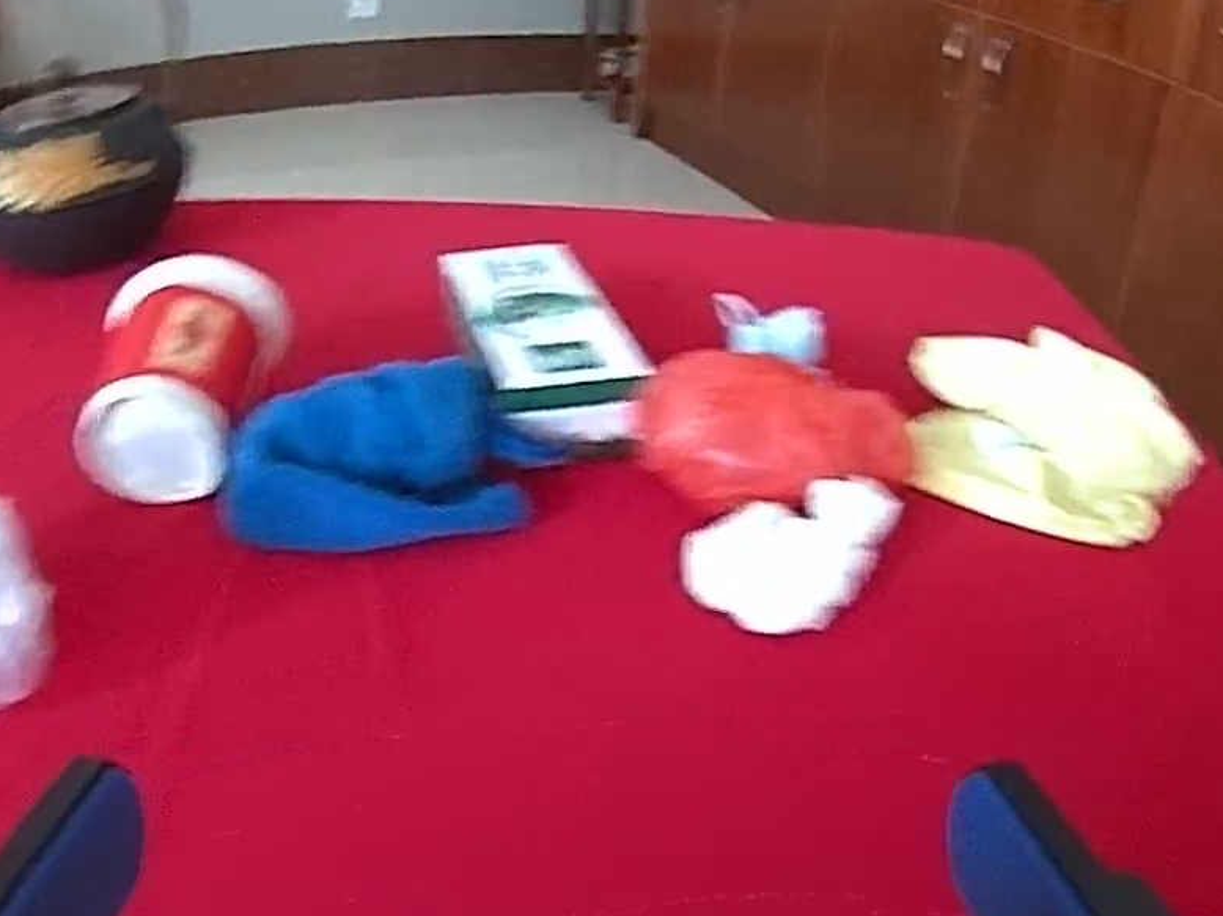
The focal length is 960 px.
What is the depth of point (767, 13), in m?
1.76
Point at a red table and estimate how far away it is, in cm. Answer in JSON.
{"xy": [563, 836], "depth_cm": 23.2}
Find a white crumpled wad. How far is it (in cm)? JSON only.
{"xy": [783, 560], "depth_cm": 28.7}
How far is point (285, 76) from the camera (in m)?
2.49
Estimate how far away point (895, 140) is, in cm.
151.6
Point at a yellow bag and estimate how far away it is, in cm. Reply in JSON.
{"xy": [1052, 436], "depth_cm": 34.1}
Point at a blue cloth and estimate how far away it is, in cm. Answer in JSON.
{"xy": [374, 453], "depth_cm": 31.6}
